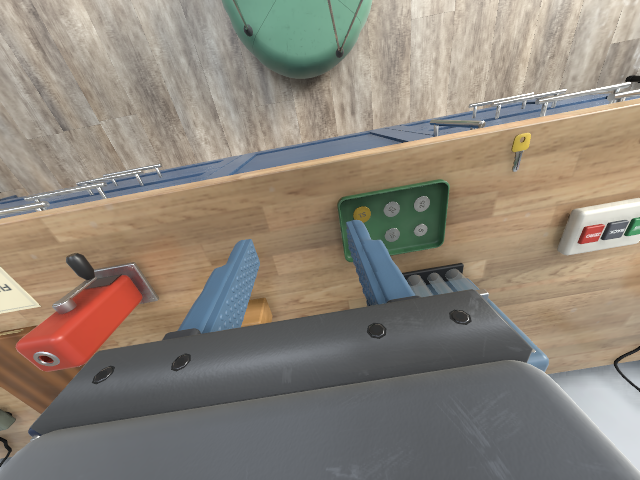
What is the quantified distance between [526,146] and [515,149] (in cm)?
1.5

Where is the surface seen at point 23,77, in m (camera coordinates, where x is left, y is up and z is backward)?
(1.236, 0.678, -0.960)

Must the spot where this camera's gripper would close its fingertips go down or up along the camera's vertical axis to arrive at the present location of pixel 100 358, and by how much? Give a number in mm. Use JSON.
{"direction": "down", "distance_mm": 31}

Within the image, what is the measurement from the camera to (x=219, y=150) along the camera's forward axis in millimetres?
1134

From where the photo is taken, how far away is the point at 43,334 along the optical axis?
265mm

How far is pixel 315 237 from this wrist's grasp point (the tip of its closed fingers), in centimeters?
21.4

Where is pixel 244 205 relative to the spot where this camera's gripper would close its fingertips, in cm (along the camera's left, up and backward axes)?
(9.7, 5.2, -18.2)

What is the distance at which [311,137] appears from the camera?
1130mm

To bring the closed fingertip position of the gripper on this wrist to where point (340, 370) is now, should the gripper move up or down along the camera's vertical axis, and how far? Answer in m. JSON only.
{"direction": "down", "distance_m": 0.026}

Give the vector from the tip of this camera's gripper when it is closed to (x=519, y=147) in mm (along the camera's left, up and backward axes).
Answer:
(-285, 129, -163)

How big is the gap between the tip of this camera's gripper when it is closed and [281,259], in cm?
23.7

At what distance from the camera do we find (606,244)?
0.373 meters

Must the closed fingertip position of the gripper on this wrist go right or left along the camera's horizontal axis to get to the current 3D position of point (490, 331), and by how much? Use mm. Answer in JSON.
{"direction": "right", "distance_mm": 51}

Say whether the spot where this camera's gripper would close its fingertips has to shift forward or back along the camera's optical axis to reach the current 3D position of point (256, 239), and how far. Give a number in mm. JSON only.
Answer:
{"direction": "forward", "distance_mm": 209}

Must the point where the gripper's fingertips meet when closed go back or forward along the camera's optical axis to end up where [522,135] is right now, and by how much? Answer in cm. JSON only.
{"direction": "forward", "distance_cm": 15.6}

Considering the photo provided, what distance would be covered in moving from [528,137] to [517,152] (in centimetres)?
2.0

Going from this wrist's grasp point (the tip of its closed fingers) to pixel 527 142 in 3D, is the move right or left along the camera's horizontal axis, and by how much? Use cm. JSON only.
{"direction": "right", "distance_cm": 29.4}

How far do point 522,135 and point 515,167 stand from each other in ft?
0.139

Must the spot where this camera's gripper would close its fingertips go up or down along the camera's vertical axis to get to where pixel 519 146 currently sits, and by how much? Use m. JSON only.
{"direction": "up", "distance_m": 0.130}

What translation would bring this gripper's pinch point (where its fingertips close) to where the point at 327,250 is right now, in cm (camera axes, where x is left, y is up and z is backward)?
(-2.5, -1.5, -22.6)
